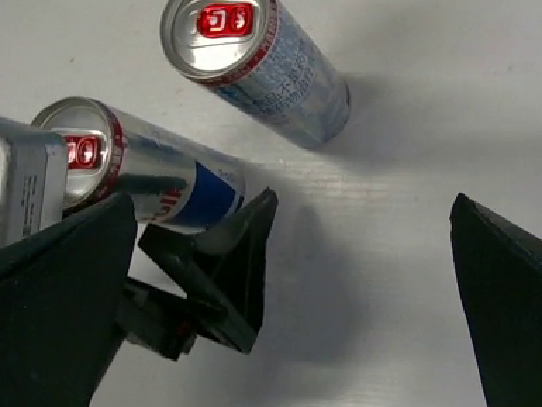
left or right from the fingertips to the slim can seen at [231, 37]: left
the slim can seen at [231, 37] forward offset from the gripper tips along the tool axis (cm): 10
